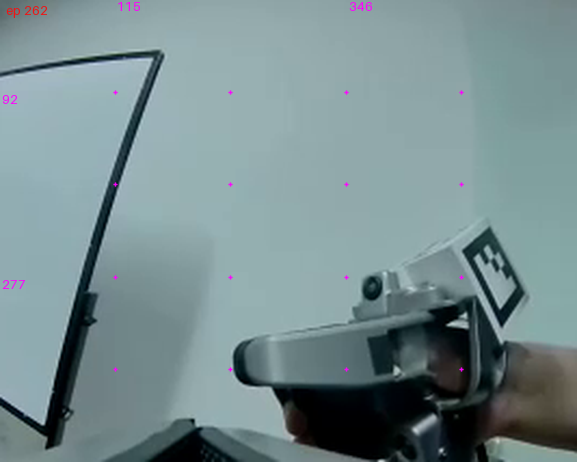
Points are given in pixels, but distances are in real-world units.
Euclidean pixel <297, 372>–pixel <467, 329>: 10 centimeters.
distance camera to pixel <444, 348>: 18 centimeters.
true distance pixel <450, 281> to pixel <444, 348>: 4 centimeters.
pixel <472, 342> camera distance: 18 centimeters.
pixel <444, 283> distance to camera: 20 centimeters.
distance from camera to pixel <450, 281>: 19 centimeters.
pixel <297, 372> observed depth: 16 centimeters.
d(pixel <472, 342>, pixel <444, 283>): 4 centimeters.
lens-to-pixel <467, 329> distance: 18 centimeters.
